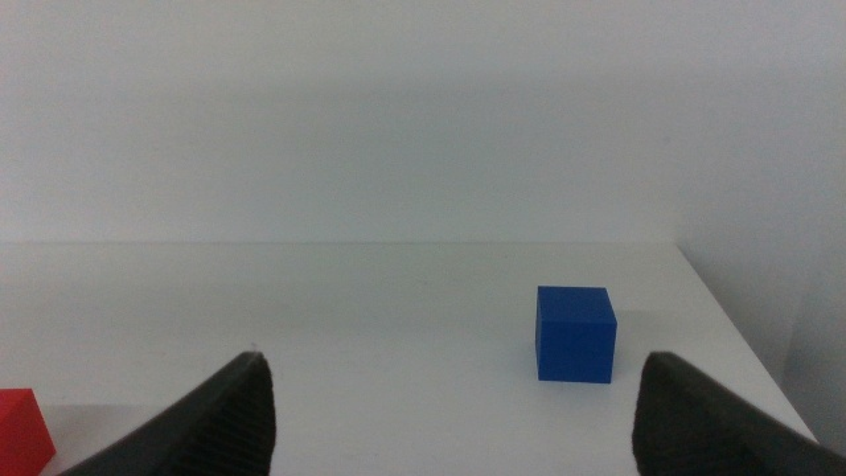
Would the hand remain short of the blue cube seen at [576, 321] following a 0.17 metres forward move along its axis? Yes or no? Yes.
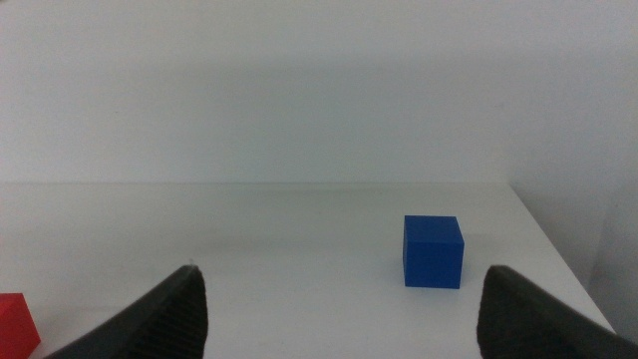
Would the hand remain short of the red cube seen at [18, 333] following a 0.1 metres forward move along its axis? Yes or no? Yes.
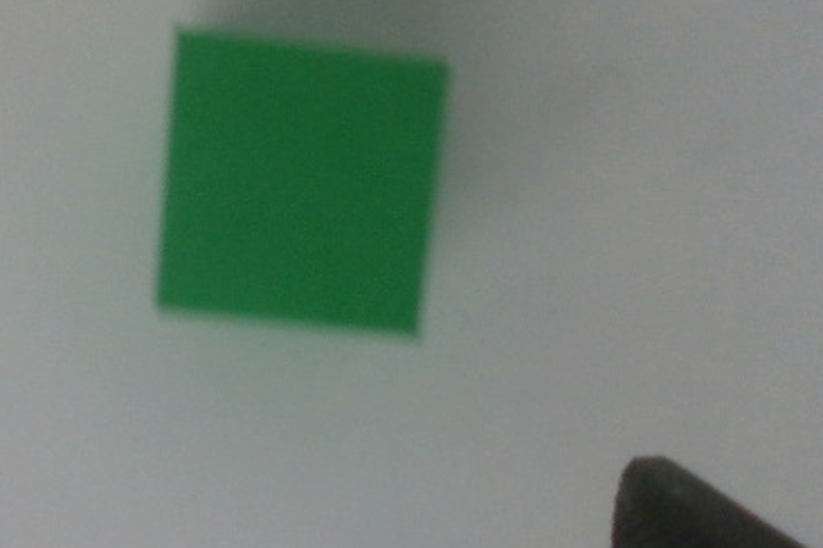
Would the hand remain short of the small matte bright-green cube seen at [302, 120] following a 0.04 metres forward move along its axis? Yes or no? Yes.
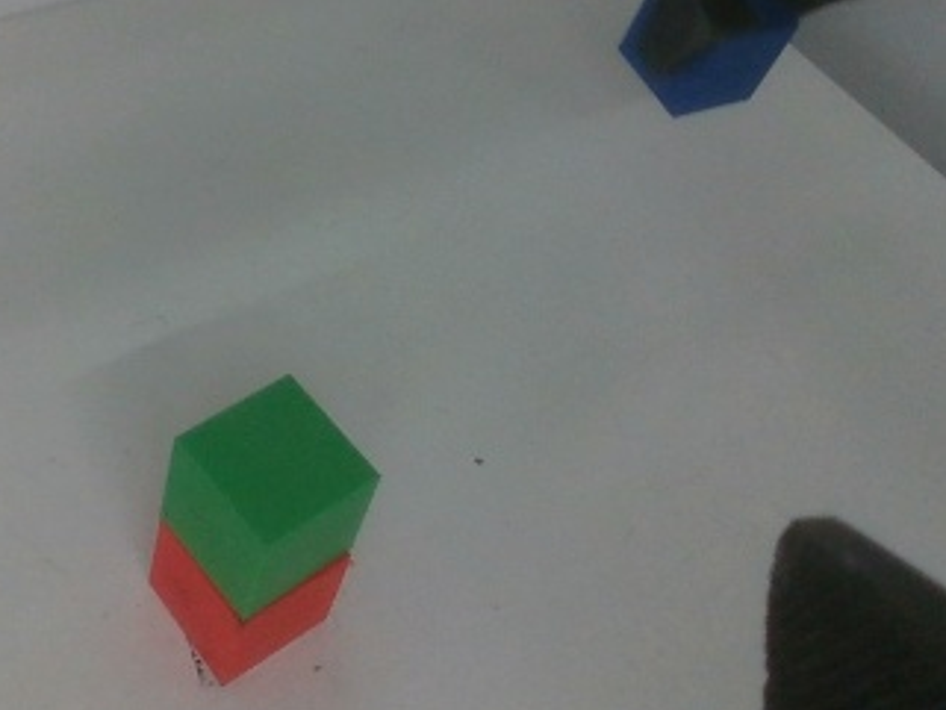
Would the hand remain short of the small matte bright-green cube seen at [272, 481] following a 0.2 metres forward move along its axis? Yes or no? Yes.
